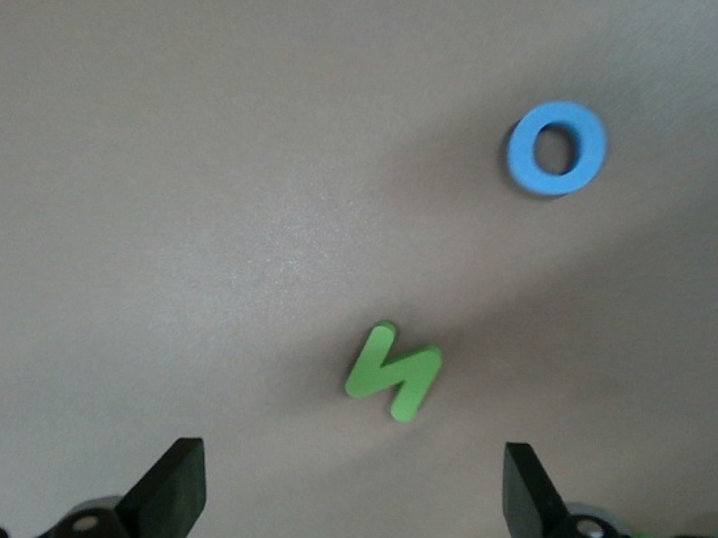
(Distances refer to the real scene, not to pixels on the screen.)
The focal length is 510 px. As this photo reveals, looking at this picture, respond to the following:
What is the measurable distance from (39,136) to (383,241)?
0.148m

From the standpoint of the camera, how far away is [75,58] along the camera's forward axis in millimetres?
208

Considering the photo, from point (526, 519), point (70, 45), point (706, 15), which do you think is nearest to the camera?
point (526, 519)

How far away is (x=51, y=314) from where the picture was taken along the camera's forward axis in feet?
0.735

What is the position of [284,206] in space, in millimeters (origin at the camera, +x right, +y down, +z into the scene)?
(-29, -25, 202)

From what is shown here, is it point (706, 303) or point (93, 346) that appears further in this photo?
point (93, 346)

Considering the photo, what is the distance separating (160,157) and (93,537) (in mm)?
146

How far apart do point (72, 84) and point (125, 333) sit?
0.103 meters

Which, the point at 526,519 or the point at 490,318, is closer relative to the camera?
the point at 526,519

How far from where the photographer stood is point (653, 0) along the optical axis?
171 mm

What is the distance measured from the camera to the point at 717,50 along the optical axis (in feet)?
0.557

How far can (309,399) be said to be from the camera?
21.0 cm

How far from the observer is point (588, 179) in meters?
0.175

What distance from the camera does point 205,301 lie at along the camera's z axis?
21.2 centimetres

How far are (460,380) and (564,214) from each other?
0.075m

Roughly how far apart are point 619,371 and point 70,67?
247 mm

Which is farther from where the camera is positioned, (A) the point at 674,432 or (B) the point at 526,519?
(A) the point at 674,432

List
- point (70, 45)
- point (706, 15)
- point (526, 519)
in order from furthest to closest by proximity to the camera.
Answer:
point (70, 45)
point (706, 15)
point (526, 519)

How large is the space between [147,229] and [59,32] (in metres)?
0.084

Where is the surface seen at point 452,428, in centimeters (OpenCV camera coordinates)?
(3.8, 6.5, 20.2)

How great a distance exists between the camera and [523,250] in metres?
0.189

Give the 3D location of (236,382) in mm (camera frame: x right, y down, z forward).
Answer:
(-51, 48, 215)

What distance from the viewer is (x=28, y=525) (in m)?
0.240
